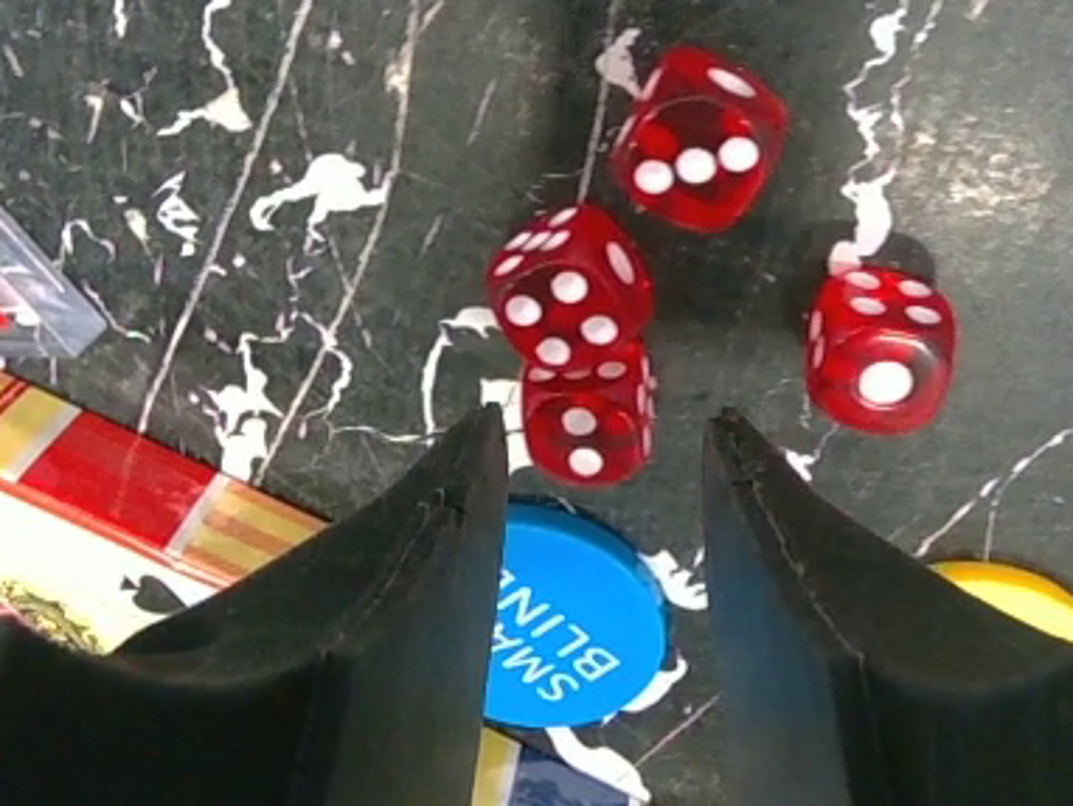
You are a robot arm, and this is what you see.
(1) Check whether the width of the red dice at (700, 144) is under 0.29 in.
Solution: No.
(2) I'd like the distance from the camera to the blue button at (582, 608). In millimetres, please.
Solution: 192 mm.
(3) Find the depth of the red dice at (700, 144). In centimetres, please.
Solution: 13.5 cm.
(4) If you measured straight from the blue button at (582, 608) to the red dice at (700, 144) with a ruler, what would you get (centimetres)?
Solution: 9.4 cm.
